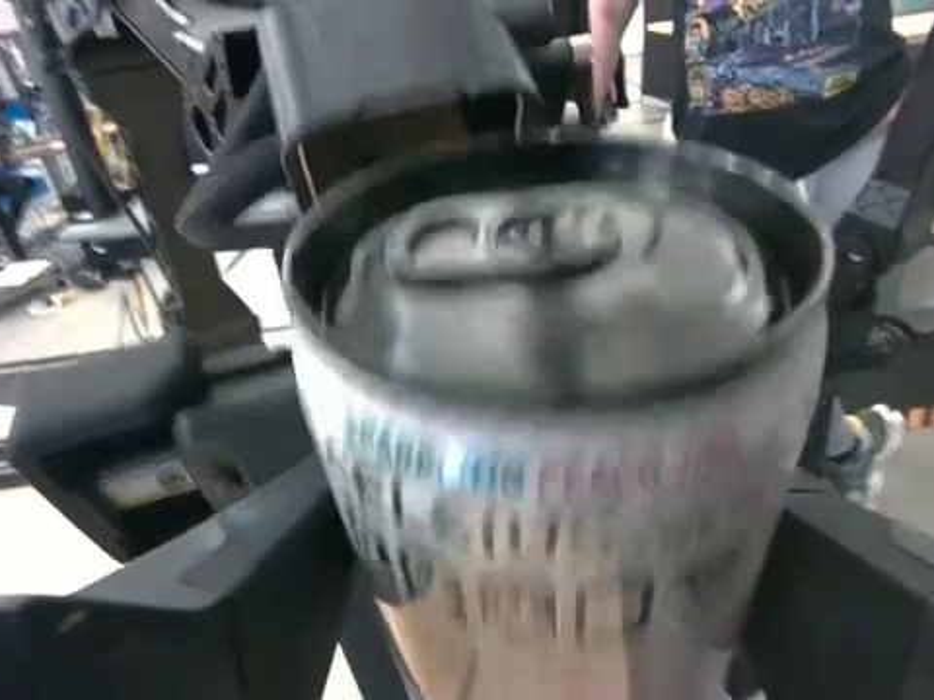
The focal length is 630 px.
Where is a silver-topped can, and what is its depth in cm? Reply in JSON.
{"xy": [555, 294], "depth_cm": 6.8}
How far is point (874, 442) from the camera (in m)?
1.48
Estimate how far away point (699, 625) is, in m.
0.07
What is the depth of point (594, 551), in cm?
6.2
